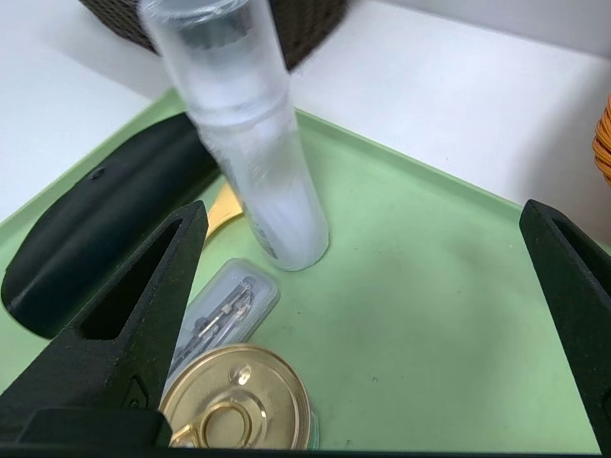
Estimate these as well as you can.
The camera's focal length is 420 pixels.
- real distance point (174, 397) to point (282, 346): 6.4 centimetres
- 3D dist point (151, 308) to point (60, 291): 18.1 centimetres
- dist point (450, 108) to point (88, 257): 26.9 centimetres
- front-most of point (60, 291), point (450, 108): point (60, 291)
